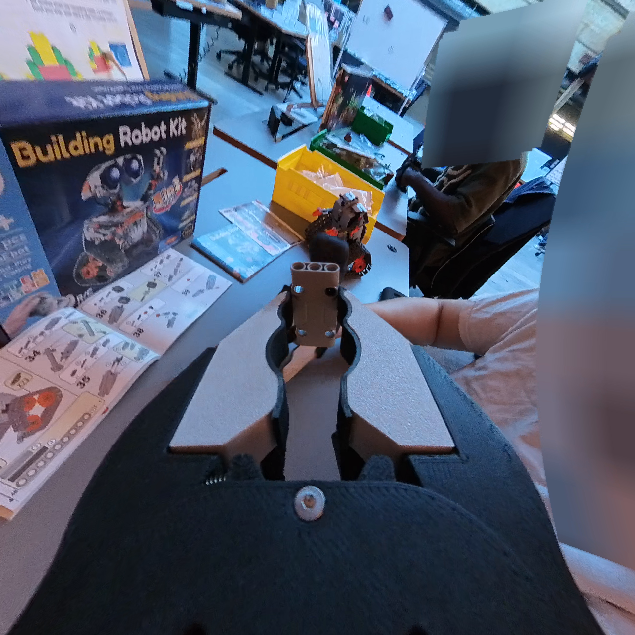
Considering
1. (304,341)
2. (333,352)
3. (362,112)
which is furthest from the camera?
(362,112)

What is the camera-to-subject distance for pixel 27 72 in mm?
274

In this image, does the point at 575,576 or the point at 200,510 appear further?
the point at 575,576

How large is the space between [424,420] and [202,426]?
0.057 m

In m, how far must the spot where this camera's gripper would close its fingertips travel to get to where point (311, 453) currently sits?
0.286

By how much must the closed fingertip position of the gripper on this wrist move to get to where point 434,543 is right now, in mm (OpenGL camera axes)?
(20, -52, 108)

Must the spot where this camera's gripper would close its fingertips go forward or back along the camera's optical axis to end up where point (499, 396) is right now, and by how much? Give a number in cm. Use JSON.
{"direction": "forward", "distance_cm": 22.0}

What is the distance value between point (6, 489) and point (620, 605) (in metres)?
0.503

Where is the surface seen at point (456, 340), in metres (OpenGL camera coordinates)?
(0.264, -0.043, -0.507)

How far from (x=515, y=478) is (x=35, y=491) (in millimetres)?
370

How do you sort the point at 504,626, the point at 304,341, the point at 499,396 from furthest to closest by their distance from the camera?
the point at 499,396 > the point at 304,341 > the point at 504,626

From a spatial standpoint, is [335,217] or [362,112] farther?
[362,112]

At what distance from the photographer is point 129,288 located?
1.287ft

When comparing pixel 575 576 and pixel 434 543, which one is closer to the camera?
pixel 434 543

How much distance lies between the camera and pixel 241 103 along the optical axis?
3196mm

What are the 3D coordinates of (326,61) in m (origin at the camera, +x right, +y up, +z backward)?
(0.045, 1.210, -1.260)

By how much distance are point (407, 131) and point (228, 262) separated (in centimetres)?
245.4

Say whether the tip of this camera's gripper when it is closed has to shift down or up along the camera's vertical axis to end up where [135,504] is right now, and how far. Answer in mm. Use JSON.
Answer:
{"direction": "down", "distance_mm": 52}

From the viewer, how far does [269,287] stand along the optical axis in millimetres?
520

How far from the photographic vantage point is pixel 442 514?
4.9cm

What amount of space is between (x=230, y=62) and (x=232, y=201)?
4.691 m

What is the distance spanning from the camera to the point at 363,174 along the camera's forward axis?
2.893 feet

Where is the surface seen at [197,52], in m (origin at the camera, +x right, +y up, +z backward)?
(-1.125, 2.492, -2.508)

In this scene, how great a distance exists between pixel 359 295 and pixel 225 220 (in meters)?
0.346

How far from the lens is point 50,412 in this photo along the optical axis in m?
0.274

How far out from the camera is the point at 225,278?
489 millimetres

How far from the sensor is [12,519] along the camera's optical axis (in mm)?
227
